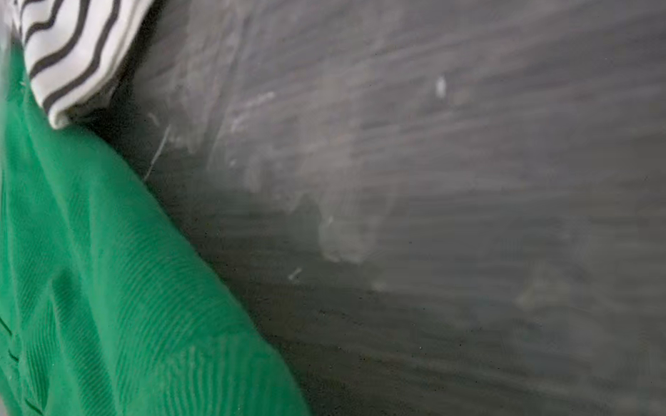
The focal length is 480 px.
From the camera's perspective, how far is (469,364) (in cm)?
8.7

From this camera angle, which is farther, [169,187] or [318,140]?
[169,187]

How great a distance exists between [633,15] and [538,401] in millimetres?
48

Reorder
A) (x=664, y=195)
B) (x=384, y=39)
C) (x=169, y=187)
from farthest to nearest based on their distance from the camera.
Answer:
(x=169, y=187) > (x=384, y=39) > (x=664, y=195)

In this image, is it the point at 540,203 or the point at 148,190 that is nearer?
the point at 540,203

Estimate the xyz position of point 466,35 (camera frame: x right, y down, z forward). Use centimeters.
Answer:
(1.8, -2.4, 8.7)

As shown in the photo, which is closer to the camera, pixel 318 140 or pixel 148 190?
pixel 318 140

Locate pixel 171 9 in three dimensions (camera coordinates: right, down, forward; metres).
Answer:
(-0.045, -0.051, 0.134)

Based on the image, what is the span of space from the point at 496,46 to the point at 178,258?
0.245 ft

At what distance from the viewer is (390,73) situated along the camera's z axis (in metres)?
0.095

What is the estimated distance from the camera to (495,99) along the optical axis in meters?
0.084

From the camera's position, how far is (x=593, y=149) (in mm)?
77

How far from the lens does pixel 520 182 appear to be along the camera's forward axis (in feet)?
0.269

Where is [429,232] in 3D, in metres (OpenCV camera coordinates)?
(0.015, 0.004, 0.090)

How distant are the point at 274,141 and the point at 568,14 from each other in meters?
0.054

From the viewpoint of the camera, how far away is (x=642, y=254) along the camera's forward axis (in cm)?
7.3

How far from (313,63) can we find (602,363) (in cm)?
6.8

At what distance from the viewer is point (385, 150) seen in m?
0.096

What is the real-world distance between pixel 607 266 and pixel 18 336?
0.192m

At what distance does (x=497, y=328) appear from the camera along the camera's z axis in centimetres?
8.4

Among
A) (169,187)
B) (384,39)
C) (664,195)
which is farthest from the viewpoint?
(169,187)

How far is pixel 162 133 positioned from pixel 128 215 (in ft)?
0.087

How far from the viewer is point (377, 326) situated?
0.096 meters
